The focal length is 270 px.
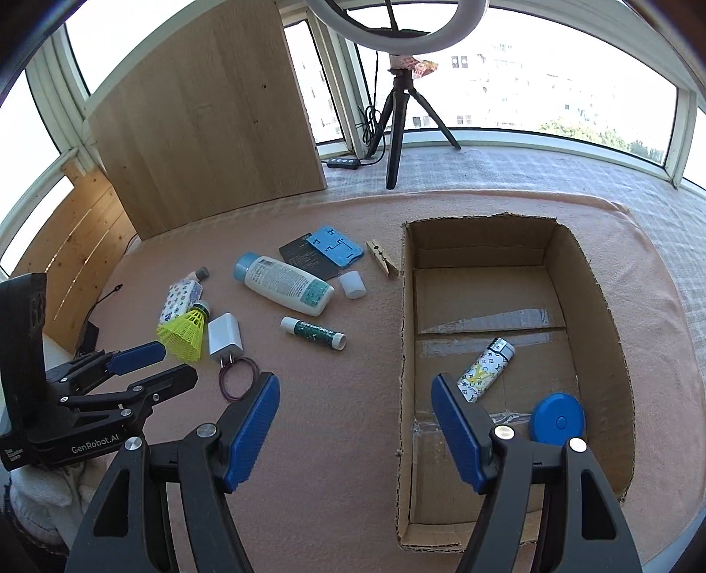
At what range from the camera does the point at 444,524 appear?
0.147m

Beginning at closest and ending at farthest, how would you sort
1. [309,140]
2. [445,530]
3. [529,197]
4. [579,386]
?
1. [445,530]
2. [579,386]
3. [529,197]
4. [309,140]

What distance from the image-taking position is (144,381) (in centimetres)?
13.2

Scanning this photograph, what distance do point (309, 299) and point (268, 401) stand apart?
0.181 meters

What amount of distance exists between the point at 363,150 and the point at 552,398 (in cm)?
49.6

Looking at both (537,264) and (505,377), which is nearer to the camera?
(505,377)

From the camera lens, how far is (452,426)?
3.37 inches

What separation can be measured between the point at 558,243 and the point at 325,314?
255mm

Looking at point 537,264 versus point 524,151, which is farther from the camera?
point 524,151

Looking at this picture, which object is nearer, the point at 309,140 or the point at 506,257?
the point at 506,257

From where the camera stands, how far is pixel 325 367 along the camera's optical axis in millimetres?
251

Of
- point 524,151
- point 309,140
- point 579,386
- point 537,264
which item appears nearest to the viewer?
point 579,386

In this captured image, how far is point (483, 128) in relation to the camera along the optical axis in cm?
42.8

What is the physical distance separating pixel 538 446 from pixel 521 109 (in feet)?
2.003

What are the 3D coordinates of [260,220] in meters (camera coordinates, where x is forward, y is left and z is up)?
(0.425, 0.158, 0.145)

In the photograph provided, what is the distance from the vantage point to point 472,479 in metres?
0.062

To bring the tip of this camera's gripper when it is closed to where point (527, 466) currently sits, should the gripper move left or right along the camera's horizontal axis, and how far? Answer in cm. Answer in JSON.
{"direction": "right", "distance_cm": 4.7}

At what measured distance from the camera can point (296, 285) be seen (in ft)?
0.929

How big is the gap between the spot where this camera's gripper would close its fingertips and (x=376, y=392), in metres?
0.106

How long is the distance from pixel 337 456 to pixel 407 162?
0.460m

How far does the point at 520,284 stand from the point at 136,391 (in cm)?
33.3

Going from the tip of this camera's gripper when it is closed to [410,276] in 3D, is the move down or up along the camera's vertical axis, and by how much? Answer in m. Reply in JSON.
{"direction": "up", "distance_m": 0.063}

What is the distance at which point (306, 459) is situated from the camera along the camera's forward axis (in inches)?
8.03

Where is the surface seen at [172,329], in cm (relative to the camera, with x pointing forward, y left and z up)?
(26.1, 20.7, -2.7)

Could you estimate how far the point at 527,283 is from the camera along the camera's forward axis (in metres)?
0.239

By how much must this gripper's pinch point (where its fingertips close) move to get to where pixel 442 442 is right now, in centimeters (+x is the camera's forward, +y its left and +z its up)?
(5.3, -6.6, -6.8)

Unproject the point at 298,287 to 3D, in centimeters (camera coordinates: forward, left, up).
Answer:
(28.2, 5.8, 2.0)
